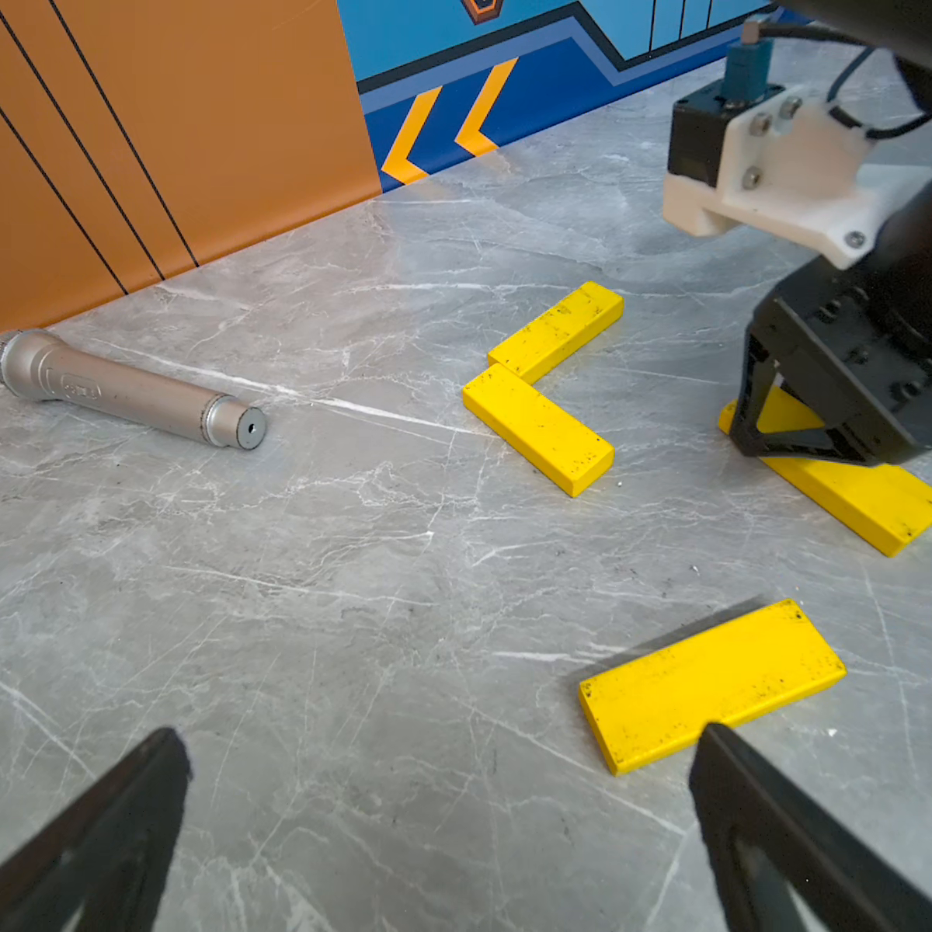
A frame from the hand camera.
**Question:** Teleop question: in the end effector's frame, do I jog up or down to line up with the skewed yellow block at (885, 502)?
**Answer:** Down.

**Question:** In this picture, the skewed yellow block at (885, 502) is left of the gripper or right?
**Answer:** Right.

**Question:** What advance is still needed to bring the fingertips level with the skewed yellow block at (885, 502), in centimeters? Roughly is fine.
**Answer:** 13 centimeters.

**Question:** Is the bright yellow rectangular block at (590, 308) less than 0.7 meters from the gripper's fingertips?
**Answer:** Yes.

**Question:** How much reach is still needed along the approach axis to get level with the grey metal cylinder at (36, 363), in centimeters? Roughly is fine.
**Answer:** 29 centimeters.

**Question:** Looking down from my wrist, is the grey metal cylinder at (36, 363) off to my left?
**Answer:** Yes.

